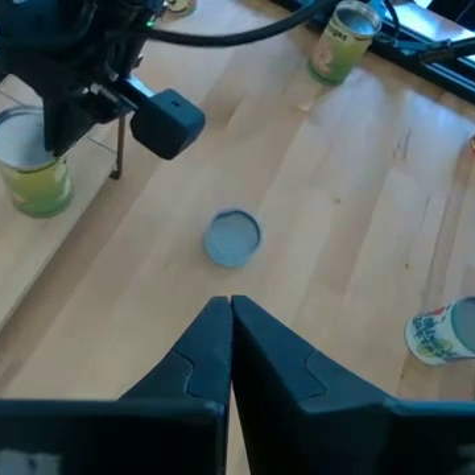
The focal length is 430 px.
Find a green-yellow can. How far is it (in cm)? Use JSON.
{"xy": [32, 168], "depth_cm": 37.3}
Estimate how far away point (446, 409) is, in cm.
3.5
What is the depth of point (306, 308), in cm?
51.4
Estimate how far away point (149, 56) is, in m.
0.630
